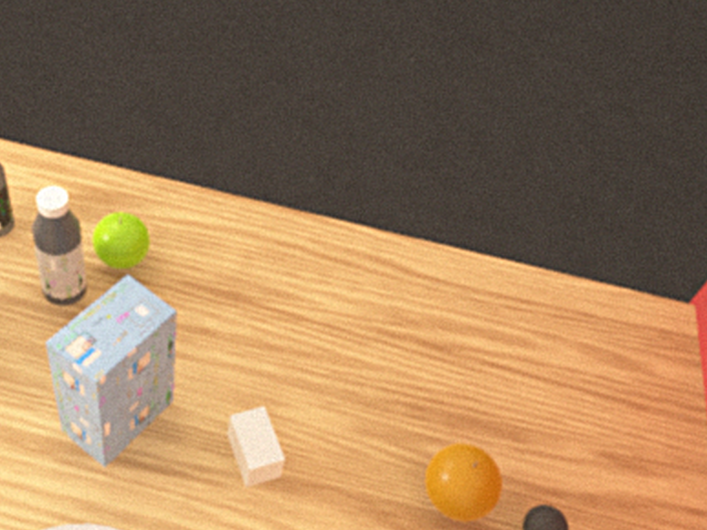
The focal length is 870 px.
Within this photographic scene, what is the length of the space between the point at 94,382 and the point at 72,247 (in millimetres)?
215

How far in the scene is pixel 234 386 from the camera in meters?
0.927

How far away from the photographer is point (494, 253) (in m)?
2.150

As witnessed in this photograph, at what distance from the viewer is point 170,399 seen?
2.926 feet

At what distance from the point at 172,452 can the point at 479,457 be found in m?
0.305

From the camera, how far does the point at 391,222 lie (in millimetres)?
2153

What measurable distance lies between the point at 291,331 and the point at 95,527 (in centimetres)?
30.8

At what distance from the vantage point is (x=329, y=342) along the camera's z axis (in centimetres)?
98.4

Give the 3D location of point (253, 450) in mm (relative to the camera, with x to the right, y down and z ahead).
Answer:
(-98, 181, 840)

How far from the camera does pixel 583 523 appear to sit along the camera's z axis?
35.67 inches

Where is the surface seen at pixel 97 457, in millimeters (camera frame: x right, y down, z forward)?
(-252, 190, 837)

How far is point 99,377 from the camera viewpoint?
718 mm

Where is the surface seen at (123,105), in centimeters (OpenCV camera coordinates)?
(-60.5, -42.1, 223.9)

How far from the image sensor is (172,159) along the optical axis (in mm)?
2150

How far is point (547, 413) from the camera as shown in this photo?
980 mm
